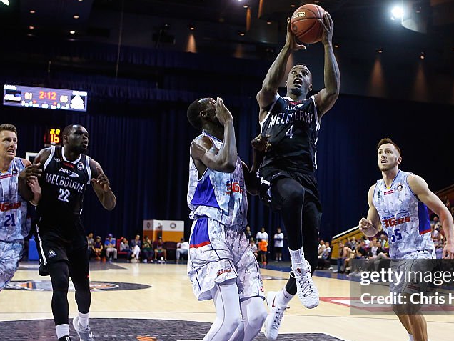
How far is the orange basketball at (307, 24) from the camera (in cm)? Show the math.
Edge pixels: (307, 4), (307, 44)
Physical size ≈ 27.8 cm
Size in pixels = 44 - 4 = 40 px
Focal length ≈ 610 px
Depth = focal length · physical size / size in pixels = 610 · 27.8 / 40 = 423.9 cm
